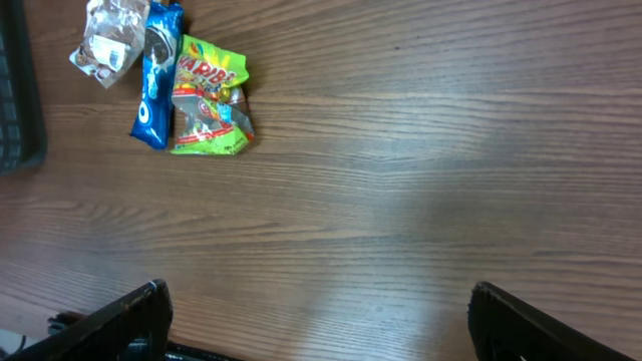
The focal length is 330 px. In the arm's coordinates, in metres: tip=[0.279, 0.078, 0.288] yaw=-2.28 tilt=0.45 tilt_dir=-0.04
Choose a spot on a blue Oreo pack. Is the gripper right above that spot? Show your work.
Blue Oreo pack: pixel (164, 28)
Spot straight below the gripper: (393, 188)
Offset right in the image ≈ -0.292 m
Offset up in the image ≈ 0.202 m
Image right, in the arm's axes = (cos(yaw), sin(yaw)) = (cos(-2.28), sin(-2.28)) = (-0.651, -0.759)
Image up, in the arm's axes = (-sin(yaw), cos(yaw)) = (0.759, -0.651)
Move = offset right · image right + offset up · image up = -0.292 · (-0.651, -0.759) + 0.202 · (0.759, -0.651) = (0.343, 0.090) m
Target = tip + move = (0.279, 0.078) + (0.343, 0.090) = (0.622, 0.168) m
Length of the move = √(0.343² + 0.090²) = 0.355 m
Lined up (within 0.02 m)? 0.355 ≥ 0.02, so no
